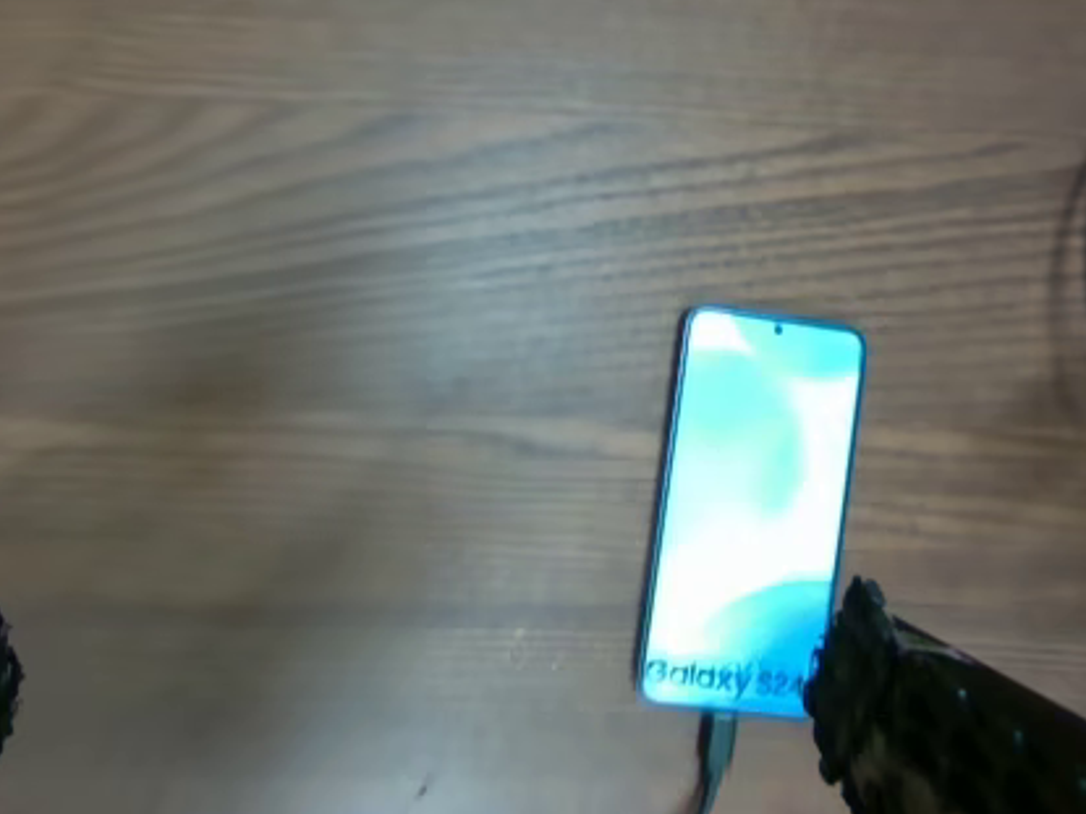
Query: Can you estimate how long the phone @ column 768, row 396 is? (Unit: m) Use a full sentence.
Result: Measured end to end, the phone @ column 768, row 396 is approximately 0.157 m.
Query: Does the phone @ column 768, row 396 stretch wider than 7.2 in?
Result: no
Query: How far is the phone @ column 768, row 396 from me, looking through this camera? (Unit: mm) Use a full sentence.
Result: From the lens, the phone @ column 768, row 396 is about 338 mm away.
